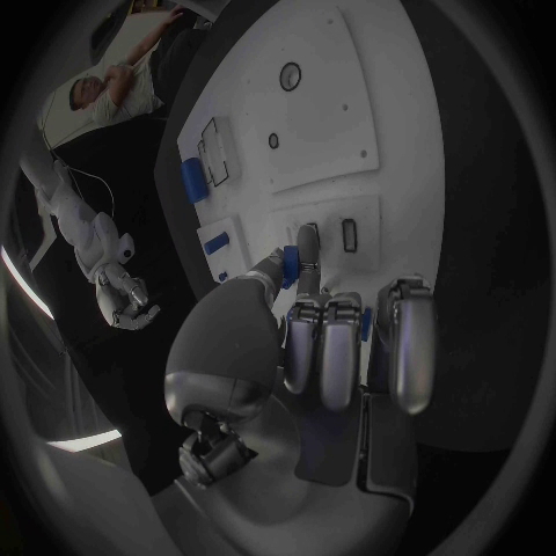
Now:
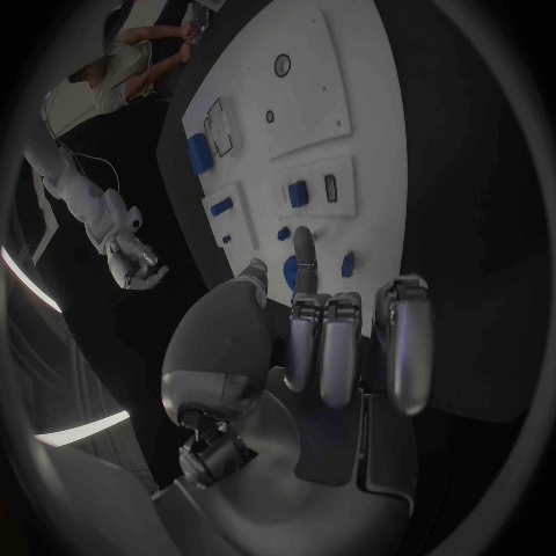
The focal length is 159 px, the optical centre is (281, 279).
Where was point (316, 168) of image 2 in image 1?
[332, 209]
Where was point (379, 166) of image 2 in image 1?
[410, 211]
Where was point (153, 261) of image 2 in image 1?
[142, 301]
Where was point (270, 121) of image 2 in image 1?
[274, 146]
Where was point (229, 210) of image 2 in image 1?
[226, 246]
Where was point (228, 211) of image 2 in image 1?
[225, 247]
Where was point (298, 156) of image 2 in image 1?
[308, 192]
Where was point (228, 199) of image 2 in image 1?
[225, 234]
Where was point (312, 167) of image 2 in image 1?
[326, 207]
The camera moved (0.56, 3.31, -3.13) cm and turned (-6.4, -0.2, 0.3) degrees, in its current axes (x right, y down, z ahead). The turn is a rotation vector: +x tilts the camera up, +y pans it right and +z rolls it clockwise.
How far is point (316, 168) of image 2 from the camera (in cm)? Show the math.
Match in image 1: (332, 209)
Lens distortion: too large to triangulate
Depth by eye ≈ 15.1 cm
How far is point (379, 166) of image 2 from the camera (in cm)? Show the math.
Match in image 1: (410, 211)
Lens distortion: too large to triangulate
Depth by eye ≈ 11.7 cm
